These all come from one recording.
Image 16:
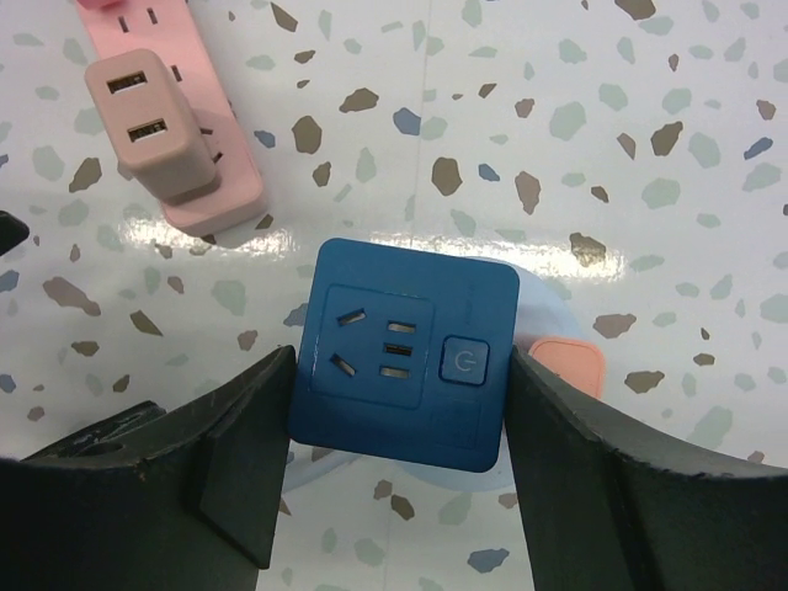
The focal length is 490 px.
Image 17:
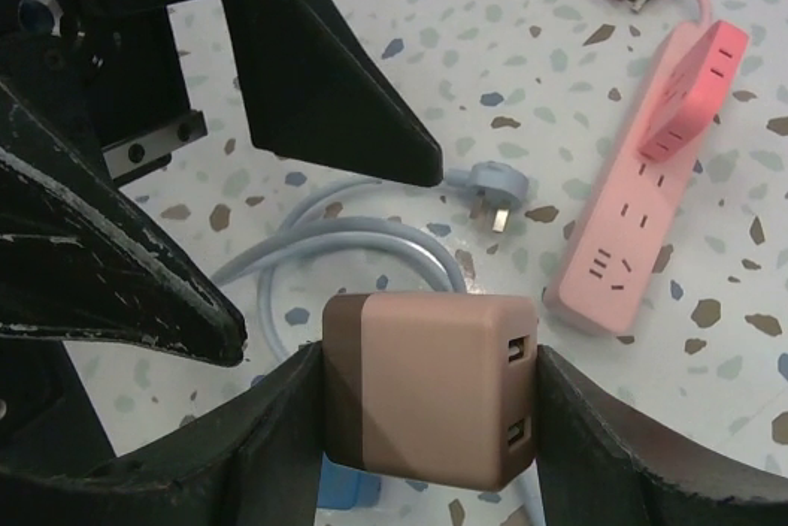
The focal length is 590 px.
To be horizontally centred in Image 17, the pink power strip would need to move left.
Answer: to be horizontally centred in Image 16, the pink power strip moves right.
